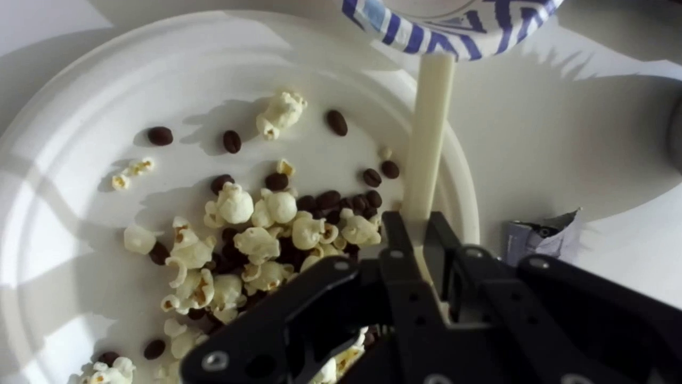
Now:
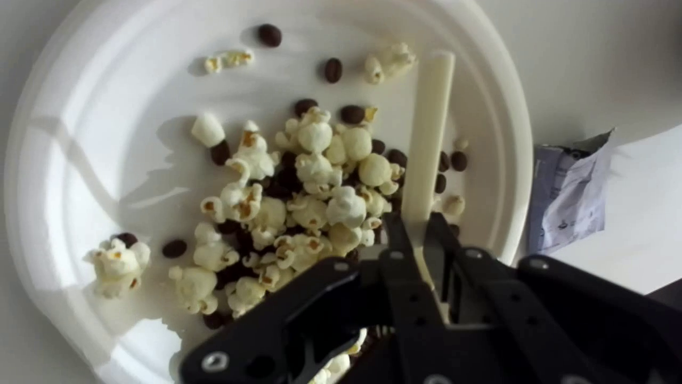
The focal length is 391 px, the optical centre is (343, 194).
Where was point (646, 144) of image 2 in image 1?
[614, 220]
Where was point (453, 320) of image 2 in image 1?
on the gripper
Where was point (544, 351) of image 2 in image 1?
on the gripper
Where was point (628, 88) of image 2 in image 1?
[593, 171]
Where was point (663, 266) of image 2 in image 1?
hidden
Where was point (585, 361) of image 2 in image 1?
on the gripper
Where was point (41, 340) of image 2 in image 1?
out of view
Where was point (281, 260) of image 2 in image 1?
hidden
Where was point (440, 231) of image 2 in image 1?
on the gripper
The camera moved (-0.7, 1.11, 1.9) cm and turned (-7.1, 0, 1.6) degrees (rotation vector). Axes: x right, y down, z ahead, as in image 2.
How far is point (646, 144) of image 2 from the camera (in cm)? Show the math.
Match in image 1: (614, 220)
Lens distortion: small
With the camera's turn undone = (614, 220) rotated by (7.1, 0, -1.6) degrees = (614, 164)
Shift in x = 614 − 646 = -32 px
Pixels from centre = 614 − 343 = 271 px
Depth = (focal length × move right − pixels from centre × move ahead) ÷ shift = (391 × (-0.7) − 271 × 1.9) ÷ (-32) = (-273.7 − 514.9) ÷ (-32) = -788.6 ÷ (-32) = 24.6 cm
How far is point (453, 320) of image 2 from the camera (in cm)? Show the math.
Match in image 1: it moves with the camera, so can't triangulate
Depth ≈ 13.1 cm
